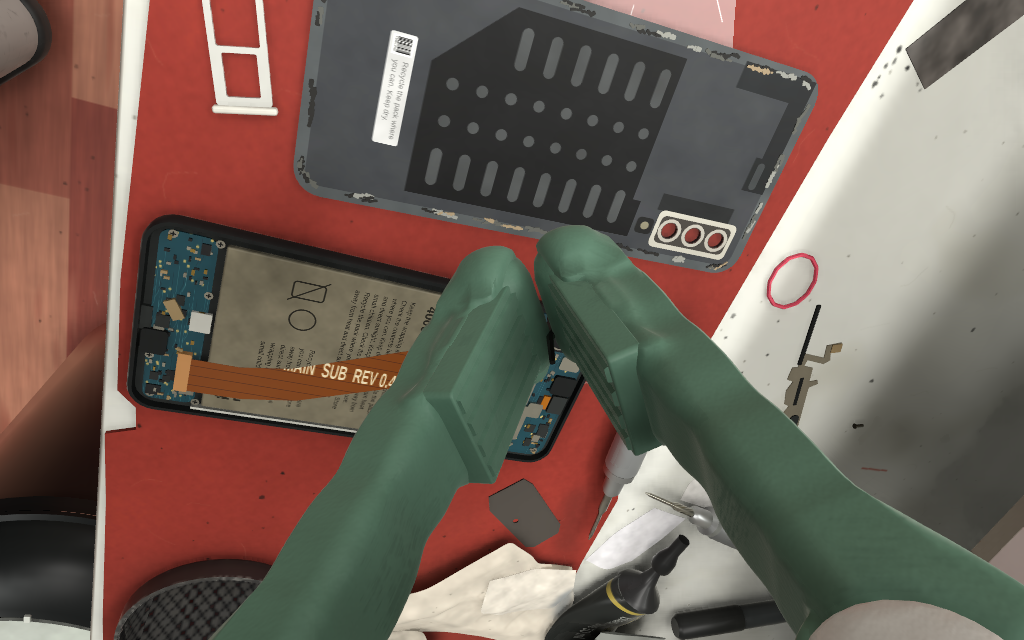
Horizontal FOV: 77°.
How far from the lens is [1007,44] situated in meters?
0.214

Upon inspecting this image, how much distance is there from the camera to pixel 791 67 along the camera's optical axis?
0.201 metres

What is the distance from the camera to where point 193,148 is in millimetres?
181

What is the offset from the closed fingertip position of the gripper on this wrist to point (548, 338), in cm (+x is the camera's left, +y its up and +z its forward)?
(-0.1, -0.9, -0.8)

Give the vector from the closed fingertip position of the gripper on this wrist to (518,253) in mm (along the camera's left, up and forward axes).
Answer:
(4, 17, 83)

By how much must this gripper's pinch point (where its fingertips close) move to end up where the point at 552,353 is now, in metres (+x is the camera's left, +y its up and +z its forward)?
(-0.001, -0.012, -0.011)

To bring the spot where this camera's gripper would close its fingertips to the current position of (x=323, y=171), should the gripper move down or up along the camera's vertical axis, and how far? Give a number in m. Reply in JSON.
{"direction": "up", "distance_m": 0.038}

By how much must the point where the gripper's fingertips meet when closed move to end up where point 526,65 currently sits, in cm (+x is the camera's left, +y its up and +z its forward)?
(0.3, 6.8, 5.0)

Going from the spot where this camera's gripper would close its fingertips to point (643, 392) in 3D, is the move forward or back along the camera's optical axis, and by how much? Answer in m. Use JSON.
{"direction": "back", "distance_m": 0.038}

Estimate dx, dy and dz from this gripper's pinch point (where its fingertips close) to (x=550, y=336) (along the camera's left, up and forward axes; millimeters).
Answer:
(-1, -9, -7)

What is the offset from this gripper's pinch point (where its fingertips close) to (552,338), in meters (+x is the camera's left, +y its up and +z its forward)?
(-0.001, -0.009, -0.008)

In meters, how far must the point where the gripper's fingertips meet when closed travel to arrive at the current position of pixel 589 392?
0.128

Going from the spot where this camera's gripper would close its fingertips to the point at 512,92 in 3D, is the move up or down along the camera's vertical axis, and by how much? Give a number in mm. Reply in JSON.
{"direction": "up", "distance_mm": 61}

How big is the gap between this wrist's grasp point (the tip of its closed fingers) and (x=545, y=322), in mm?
8

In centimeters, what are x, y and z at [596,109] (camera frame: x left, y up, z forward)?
(-2.6, 6.4, 19.6)

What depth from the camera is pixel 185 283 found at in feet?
0.647

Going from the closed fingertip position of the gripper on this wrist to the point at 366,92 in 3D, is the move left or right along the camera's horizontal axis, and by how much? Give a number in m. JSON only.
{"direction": "left", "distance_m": 0.048}
